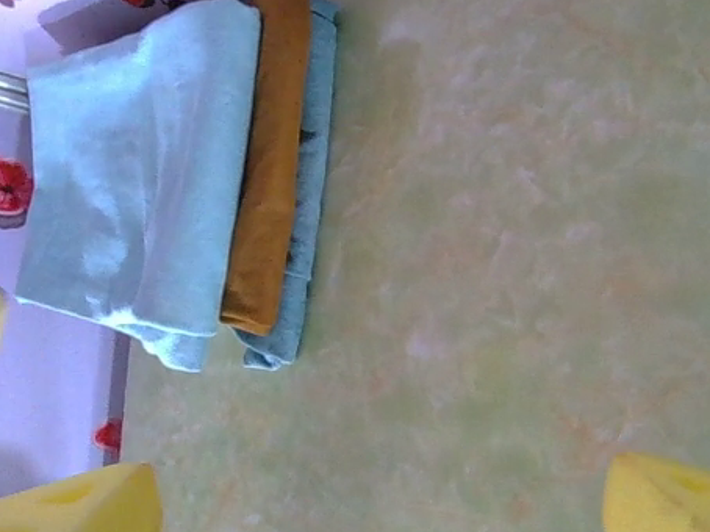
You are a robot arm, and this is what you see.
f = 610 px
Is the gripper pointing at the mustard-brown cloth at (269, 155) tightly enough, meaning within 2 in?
No
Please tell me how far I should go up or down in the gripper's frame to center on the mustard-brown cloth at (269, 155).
Down 2.0 in
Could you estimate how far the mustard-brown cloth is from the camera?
17.3 in
